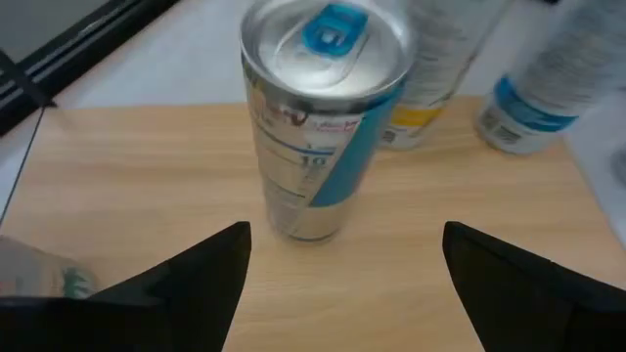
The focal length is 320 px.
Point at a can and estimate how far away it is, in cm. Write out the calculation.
Position in the image: (568, 71)
Opposite edges: (527, 48), (594, 103)
Apparent size = sqrt((594 - 527)**2 + (103 - 48)**2) = 87 px
True size ~ 5.2 cm
Distance from the camera = focal length * true size / apparent size = 320 * 5.2 / 87 = 19.1 cm
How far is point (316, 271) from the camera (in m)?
0.196
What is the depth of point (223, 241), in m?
0.087
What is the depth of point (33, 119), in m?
0.279
